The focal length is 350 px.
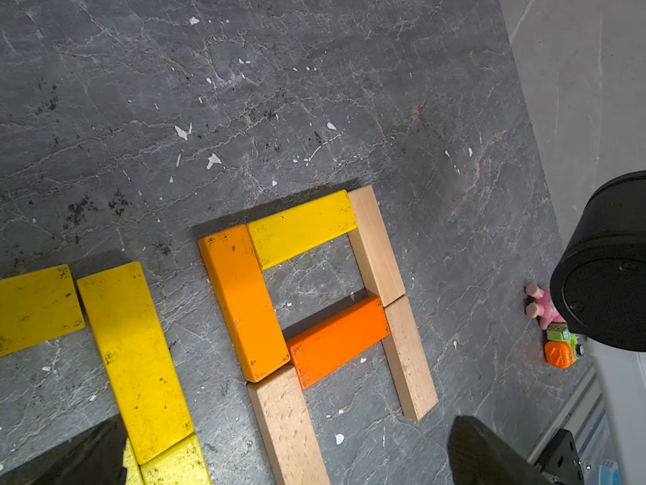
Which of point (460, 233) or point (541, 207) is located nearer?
point (460, 233)

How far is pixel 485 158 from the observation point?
43.8cm

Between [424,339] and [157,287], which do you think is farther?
[424,339]

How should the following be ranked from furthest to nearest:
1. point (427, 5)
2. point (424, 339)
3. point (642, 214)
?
1. point (427, 5)
2. point (424, 339)
3. point (642, 214)

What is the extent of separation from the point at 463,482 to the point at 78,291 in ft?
0.562

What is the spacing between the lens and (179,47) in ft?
0.711

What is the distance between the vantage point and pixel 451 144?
0.397m

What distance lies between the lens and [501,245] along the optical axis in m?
0.432

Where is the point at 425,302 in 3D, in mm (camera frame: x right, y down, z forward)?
(94, 53, 331)

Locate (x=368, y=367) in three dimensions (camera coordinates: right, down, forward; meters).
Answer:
(0.034, 0.092, 0.275)

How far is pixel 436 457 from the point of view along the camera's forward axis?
0.307m

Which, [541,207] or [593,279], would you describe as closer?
[593,279]

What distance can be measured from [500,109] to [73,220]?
502 millimetres

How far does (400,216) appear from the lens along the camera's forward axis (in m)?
0.326

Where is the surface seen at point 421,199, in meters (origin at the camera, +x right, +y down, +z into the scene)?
(0.094, -0.039, 0.349)

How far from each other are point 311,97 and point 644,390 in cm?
29.8

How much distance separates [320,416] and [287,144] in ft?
0.610

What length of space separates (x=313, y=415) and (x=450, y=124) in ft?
1.061

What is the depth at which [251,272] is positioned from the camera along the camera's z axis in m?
0.210

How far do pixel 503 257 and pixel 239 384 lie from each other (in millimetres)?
349

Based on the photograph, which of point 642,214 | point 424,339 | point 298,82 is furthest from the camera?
point 424,339

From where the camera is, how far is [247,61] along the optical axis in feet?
0.813

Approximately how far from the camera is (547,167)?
1.947 feet
